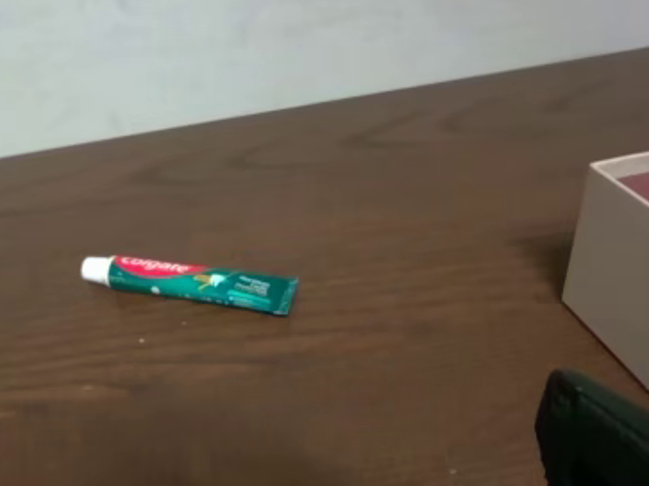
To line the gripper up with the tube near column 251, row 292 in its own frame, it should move 0.1 cm to the right and 14.1 cm down.
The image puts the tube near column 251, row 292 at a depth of 36.3 cm.
